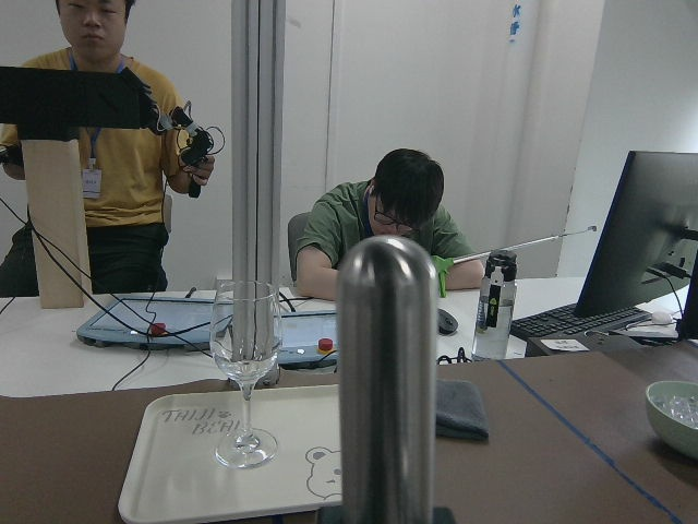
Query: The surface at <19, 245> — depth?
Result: 1466 millimeters
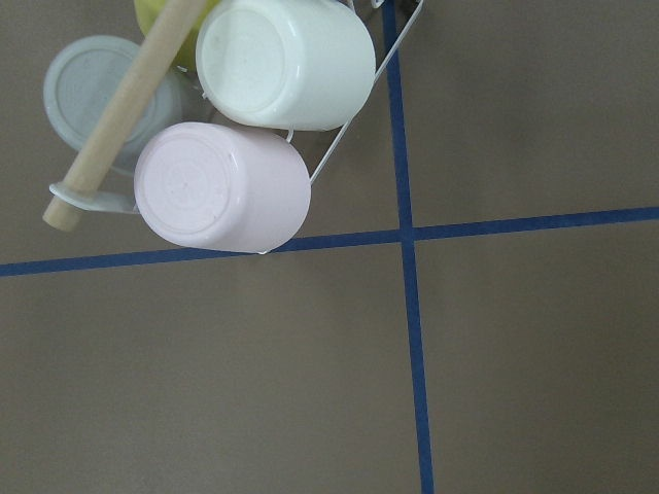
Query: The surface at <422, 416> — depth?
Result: 382 millimeters
